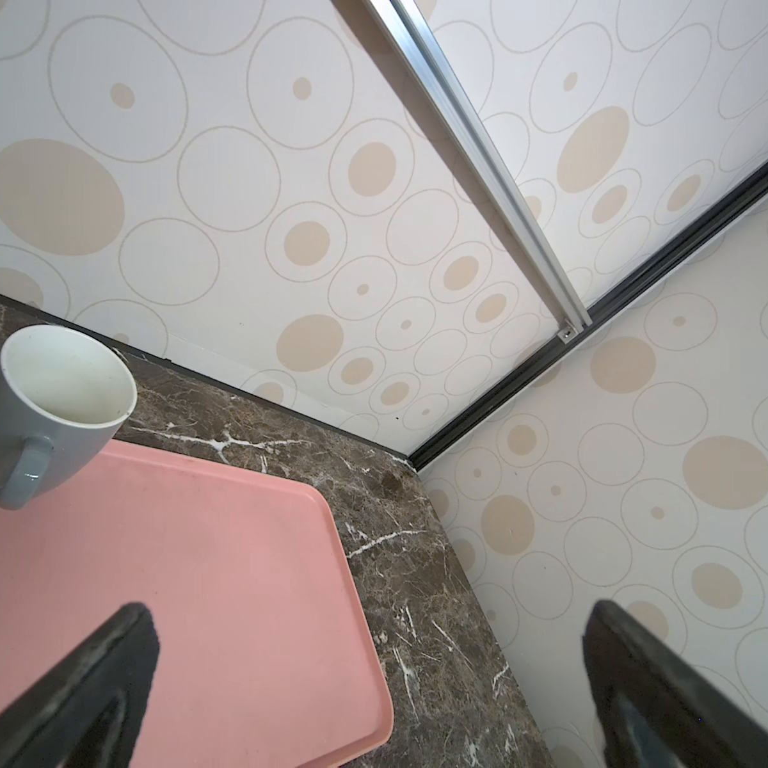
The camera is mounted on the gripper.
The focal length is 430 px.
Q1. In normalised coordinates running from -1 at the right edge to +1 at the left edge, is the mug's horizontal coordinate negative or positive?
A1. positive

Q2. Which edge of the mug, right or left as the camera sees it, should a person grab to hold it at the end nearest the gripper?
A2. right

Q3. After a quarter turn to the right, which edge would the pink tray near (207,539) be closer to, the top or bottom?
A3. top

Q4. Suppose a robot drags the pink tray near (207,539) a little to the left. Relative to the image, is that toward the centre or away from the centre?
A4. away from the centre

